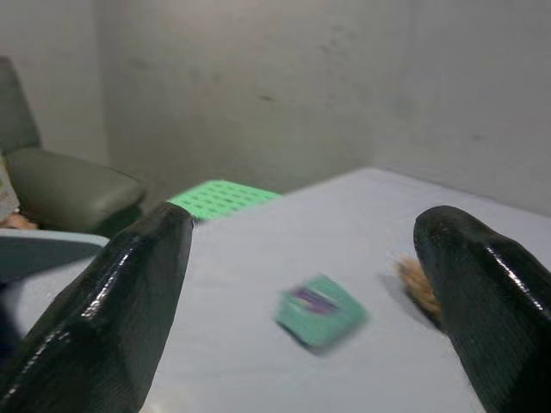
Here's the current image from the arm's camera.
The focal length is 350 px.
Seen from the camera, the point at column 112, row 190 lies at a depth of 94cm.
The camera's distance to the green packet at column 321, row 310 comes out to 32cm.
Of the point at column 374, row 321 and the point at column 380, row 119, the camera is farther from the point at column 380, row 119.
